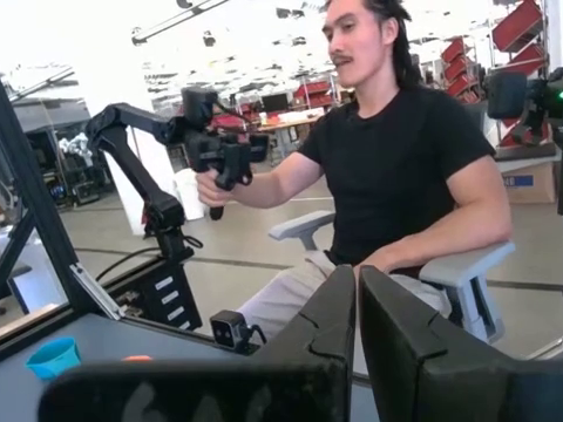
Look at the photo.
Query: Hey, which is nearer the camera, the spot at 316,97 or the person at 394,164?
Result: The person at 394,164 is nearer the lens.
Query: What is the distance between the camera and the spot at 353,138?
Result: It's roughly 78.8 cm from the lens.
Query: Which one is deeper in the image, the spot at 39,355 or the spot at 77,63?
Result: That would be the spot at 77,63.
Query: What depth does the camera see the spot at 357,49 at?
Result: Estimated at 71.3 cm.
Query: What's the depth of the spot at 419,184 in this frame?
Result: I'd say 71.8 cm.
